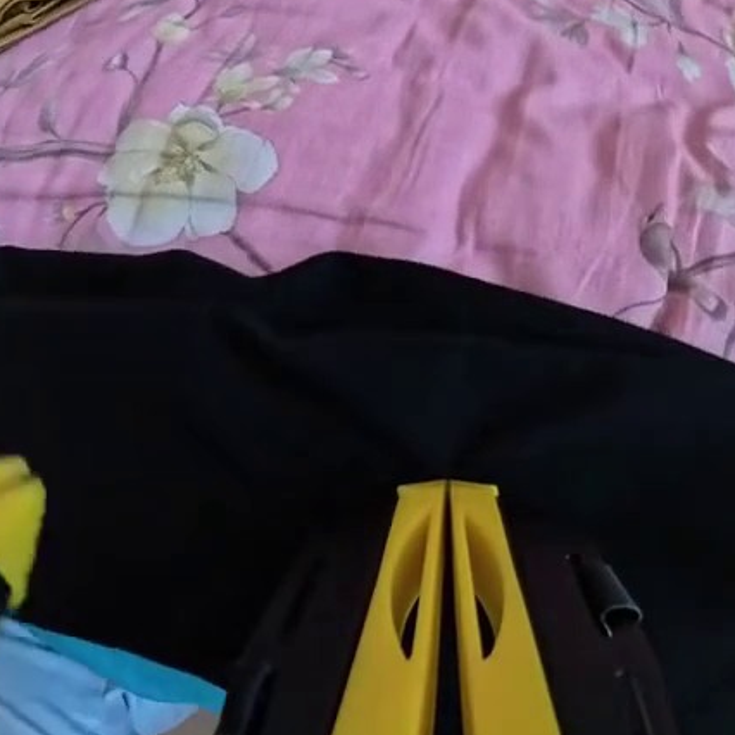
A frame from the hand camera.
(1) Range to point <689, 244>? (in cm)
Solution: 22.3 cm
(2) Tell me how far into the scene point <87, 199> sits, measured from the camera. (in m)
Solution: 0.262 m
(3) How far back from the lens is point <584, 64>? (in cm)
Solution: 27.6 cm
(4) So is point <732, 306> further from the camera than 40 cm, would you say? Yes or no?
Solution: No
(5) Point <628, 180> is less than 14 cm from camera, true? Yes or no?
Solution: No
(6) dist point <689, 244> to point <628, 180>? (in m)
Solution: 0.048 m
